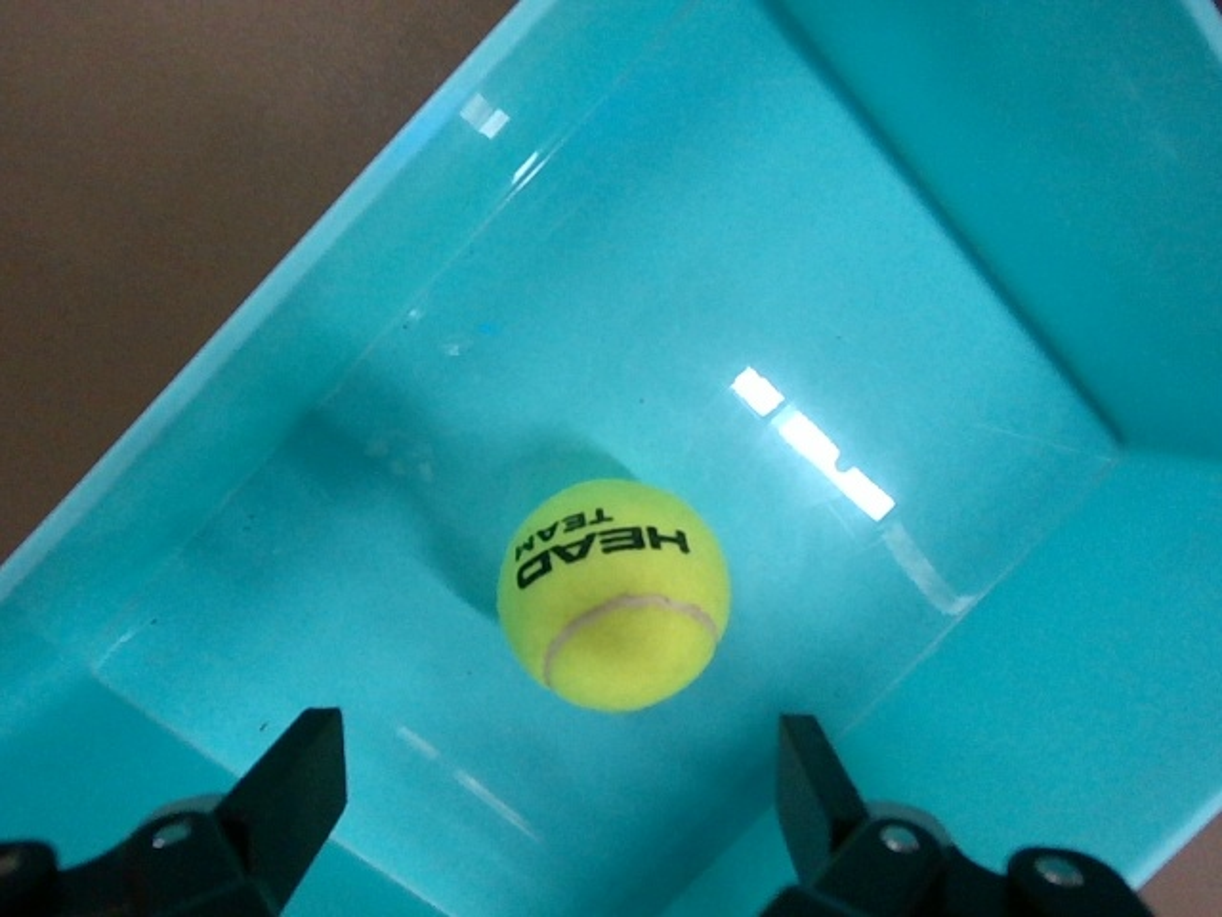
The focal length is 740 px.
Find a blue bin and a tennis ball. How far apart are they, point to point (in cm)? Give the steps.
Blue bin: pixel (846, 272), depth ≈ 24.3 cm
Tennis ball: pixel (613, 591), depth ≈ 18.0 cm
Difference across the image ≈ 12.1 cm
Depth difference = 24.3 - 18.0 = 6.3 cm
Straight-line distance = √(difference across the image² + depth difference²) = √(12.1² + 6.3²) = 13.6 cm
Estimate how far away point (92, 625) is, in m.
0.210
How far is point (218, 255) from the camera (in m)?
0.211
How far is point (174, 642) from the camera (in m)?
0.232
